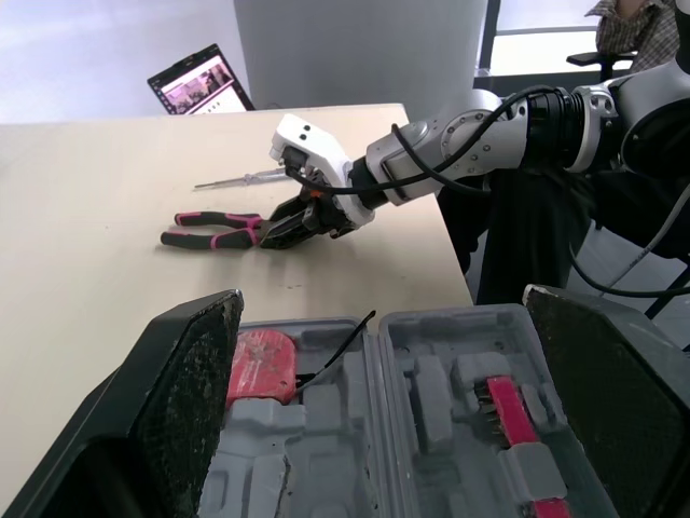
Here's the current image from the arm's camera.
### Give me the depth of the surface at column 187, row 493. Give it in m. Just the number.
0.068

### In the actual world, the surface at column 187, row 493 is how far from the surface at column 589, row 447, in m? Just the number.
0.072

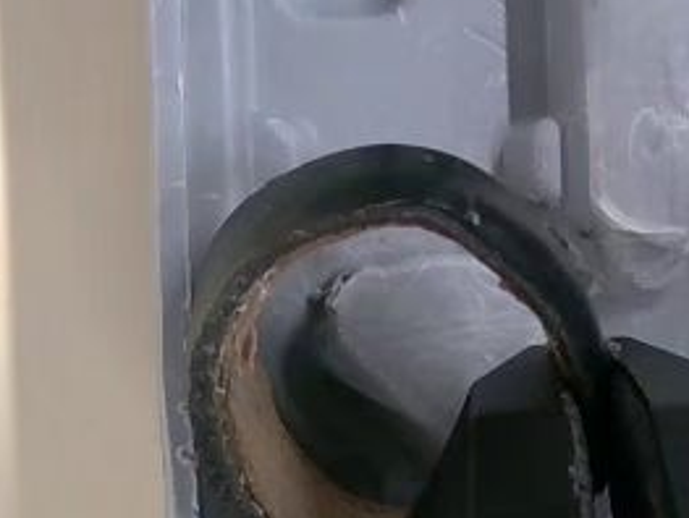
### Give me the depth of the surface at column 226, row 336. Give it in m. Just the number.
0.084

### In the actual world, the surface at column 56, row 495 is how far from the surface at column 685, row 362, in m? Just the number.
0.061

